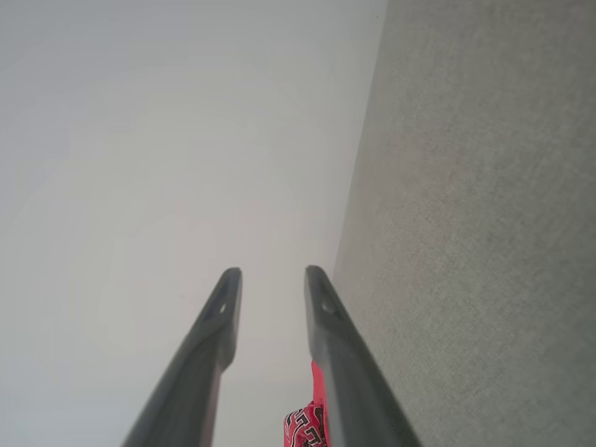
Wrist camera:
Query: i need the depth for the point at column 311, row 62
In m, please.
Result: Looks like 0.515 metres.
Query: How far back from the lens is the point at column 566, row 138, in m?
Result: I'd say 0.136 metres.
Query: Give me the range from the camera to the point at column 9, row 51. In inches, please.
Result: That's 16.9 inches.
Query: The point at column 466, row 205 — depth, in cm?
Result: 19.6 centimetres.
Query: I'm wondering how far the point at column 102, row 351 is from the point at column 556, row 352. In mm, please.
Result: Around 895 millimetres.
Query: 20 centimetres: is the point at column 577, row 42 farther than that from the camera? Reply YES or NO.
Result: NO
